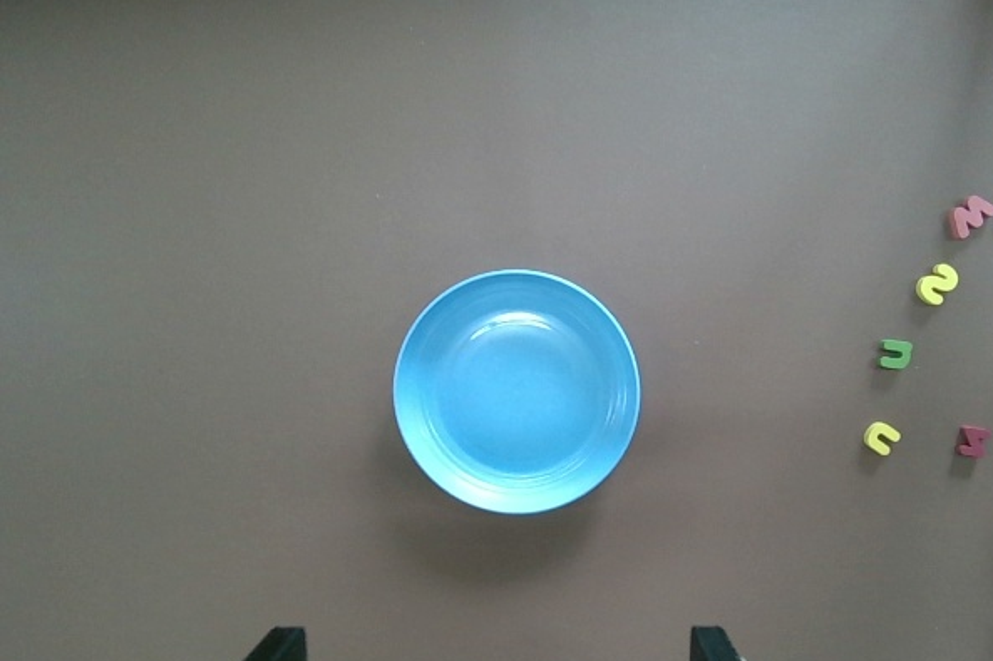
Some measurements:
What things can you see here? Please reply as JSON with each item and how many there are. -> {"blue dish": 1, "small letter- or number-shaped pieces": 5, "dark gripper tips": 2}
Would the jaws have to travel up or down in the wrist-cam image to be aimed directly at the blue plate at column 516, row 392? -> Up
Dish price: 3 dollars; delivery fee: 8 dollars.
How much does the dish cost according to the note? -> 3 dollars
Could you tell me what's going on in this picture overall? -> A shiny blue dish sits near the middle of a plain brownish-grey surface, seen from above. Five small colourful pieces shaped like letters or numbers are scattered along the right side. Two dark gripper tips poke in at the bottom edge.
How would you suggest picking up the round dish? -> Grip it gently by the rim.
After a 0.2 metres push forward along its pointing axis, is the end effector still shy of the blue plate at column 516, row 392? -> Yes
